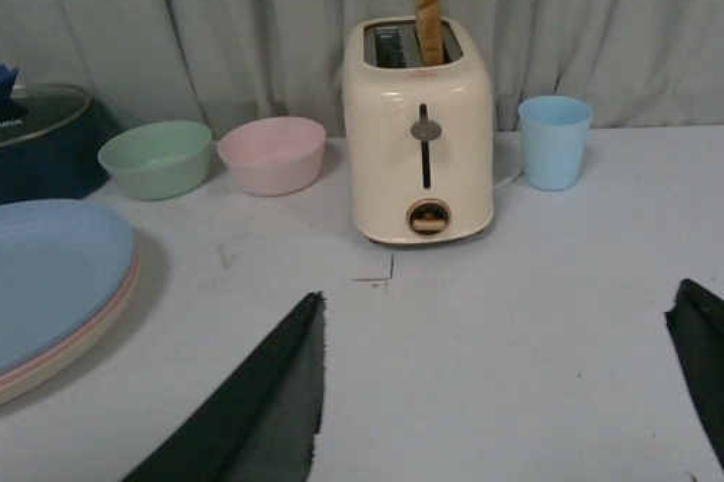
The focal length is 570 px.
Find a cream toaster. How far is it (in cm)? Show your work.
Position in the image: (418, 120)
Edge pixels: (346, 132), (491, 128)
Size in the image = √((491 − 346)² + (132 − 128)²) = 145 px
Real size ≈ 12.4 cm
Distance from the camera = focal length × real size / size in the image = 570 × 12.4 / 145 = 48.7 cm
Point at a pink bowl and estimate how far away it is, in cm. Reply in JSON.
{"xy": [278, 166], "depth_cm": 59.0}
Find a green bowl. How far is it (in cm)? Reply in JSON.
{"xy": [176, 166], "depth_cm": 60.0}
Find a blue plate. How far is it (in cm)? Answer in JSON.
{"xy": [49, 262], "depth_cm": 51.2}
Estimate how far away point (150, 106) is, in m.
0.68
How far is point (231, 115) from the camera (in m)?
0.70
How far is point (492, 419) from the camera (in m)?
0.38
